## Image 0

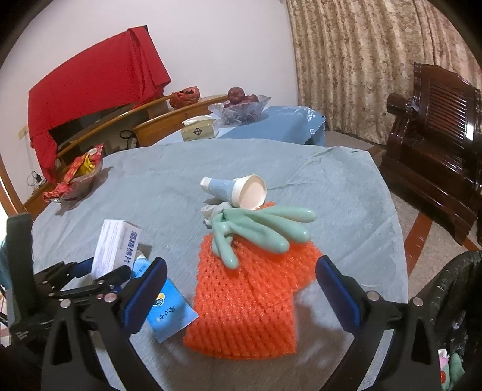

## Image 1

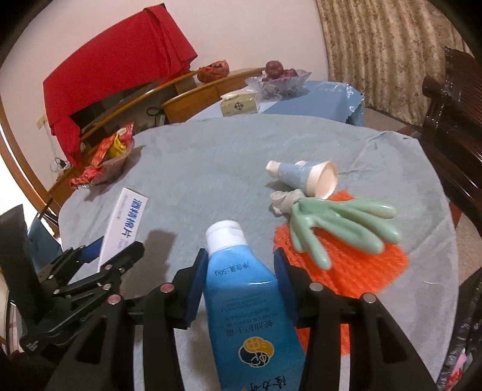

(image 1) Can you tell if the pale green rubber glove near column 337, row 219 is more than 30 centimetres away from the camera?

no

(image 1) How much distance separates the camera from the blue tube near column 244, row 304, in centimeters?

roughly 8.7 centimetres

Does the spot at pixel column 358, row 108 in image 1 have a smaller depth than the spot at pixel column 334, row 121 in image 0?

yes

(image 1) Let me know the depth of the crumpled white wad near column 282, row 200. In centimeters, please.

roughly 22.2 centimetres

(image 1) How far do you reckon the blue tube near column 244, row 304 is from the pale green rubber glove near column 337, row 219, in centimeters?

roughly 11.1 centimetres

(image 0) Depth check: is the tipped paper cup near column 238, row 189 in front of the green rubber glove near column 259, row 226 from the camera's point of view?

no

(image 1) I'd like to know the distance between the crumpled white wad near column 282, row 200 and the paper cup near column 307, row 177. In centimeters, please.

roughly 4.2 centimetres

